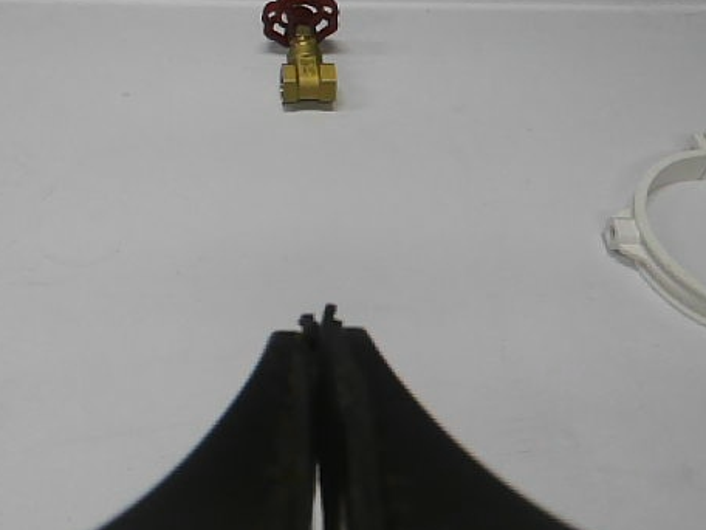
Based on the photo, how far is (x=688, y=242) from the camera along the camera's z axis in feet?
1.45

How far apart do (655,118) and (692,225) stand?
9.3cm

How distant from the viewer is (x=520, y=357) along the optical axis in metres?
0.39

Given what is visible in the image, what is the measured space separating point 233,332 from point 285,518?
311mm

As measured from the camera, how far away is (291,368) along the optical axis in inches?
4.35

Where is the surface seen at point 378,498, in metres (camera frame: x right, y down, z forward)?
(0.002, 0.023, 0.076)

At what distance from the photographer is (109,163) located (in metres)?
0.44

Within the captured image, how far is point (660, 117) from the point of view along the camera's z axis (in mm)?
508

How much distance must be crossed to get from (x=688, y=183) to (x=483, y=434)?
8.71 inches

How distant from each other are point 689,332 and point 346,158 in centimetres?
20.8

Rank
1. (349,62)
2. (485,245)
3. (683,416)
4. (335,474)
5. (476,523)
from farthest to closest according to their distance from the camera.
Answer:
(349,62)
(485,245)
(683,416)
(335,474)
(476,523)

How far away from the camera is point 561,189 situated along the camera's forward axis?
0.46 metres

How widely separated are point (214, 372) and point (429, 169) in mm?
183

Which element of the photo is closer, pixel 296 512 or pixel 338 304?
pixel 296 512

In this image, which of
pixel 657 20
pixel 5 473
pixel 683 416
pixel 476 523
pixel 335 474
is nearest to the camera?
pixel 476 523

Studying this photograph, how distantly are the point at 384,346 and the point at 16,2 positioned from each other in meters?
0.37

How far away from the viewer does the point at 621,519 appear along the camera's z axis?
342 millimetres

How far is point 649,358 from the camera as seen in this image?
0.39 meters

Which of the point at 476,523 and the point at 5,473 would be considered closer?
the point at 476,523

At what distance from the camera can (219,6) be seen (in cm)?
53.8

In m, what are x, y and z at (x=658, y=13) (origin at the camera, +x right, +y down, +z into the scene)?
(0.233, -0.192, 0.583)

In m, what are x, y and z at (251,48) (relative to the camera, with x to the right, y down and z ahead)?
(-0.070, -0.149, 0.514)

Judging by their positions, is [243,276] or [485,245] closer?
[243,276]
